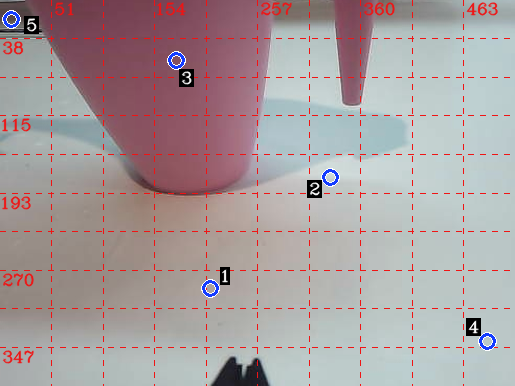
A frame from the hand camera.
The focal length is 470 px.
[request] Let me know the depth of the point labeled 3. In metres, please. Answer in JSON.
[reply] {"value_m": 0.250}
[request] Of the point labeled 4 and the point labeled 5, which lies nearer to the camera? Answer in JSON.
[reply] {"value": "point labeled 4"}
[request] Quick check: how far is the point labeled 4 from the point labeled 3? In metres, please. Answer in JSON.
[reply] {"value_m": 0.208}
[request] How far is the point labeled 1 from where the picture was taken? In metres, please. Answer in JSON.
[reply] {"value_m": 0.272}
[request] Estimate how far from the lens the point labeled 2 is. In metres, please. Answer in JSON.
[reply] {"value_m": 0.340}
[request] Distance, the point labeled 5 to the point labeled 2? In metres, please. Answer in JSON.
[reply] {"value_m": 0.620}
